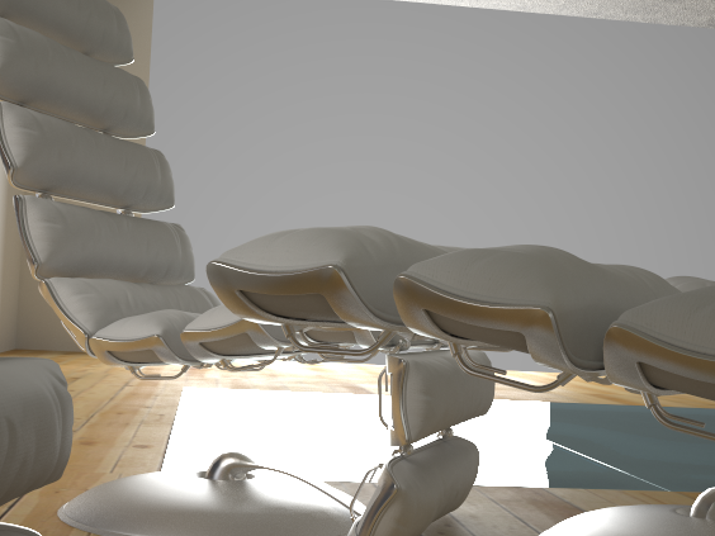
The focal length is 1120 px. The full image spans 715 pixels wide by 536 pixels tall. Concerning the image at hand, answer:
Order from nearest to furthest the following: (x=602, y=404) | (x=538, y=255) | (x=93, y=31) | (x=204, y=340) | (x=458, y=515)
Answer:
(x=538, y=255)
(x=204, y=340)
(x=458, y=515)
(x=93, y=31)
(x=602, y=404)

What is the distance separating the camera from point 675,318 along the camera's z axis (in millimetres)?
731

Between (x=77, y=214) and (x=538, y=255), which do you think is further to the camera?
(x=77, y=214)

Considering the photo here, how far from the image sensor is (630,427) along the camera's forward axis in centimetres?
391

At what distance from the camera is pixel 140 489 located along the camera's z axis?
6.03 feet

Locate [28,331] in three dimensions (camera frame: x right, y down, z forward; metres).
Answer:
(-2.10, 0.40, 7.18)

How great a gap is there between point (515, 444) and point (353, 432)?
0.47 metres

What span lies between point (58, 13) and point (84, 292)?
60 centimetres

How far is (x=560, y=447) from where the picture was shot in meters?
3.18

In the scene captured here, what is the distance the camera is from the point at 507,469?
2680mm

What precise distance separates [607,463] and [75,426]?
145 centimetres

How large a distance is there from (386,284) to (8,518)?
1148 millimetres

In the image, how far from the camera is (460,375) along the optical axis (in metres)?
1.75

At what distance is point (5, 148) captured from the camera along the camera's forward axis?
1.78 m

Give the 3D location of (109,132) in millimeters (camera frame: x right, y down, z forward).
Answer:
(-489, -268, 2222)

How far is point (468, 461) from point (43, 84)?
0.98 metres

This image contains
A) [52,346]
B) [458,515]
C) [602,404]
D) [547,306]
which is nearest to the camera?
[547,306]

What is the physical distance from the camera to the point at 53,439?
985 mm

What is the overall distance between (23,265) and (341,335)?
19.5ft

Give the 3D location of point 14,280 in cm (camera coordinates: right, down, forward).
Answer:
(-213, 8, 700)

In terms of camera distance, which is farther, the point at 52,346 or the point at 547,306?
the point at 52,346

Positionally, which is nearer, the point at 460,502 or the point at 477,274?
the point at 477,274

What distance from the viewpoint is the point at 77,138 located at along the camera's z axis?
6.29 ft
